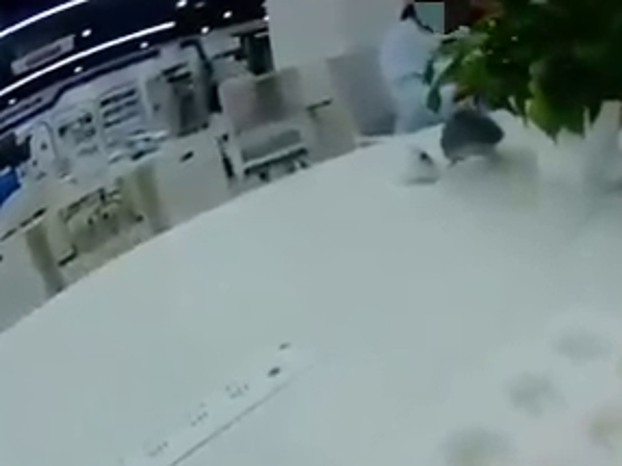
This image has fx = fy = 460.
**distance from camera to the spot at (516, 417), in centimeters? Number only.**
21

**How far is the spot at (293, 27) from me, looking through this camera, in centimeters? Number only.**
333

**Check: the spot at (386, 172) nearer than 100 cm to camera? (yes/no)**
Yes.

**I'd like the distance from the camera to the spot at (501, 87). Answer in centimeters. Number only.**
60

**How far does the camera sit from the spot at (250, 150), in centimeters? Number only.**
265

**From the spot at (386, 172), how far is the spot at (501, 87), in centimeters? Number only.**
30

